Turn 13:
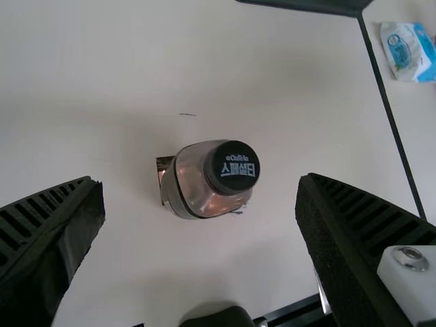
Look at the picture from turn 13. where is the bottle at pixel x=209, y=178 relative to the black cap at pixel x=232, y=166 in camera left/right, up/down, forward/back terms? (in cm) Left by 1.7 centimetres, then down by 0.9 centimetres, then back by 0.0 centimetres.
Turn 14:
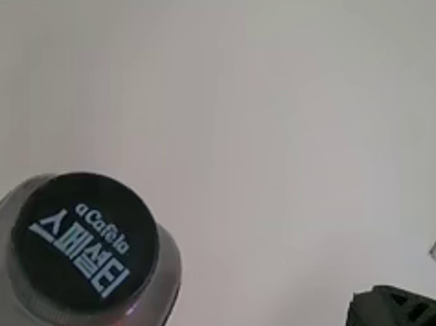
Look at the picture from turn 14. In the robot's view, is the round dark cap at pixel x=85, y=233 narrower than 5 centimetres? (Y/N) Y.
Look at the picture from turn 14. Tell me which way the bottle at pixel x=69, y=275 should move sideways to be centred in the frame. Right.
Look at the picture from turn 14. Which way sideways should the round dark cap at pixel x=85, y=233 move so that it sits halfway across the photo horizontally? Right.
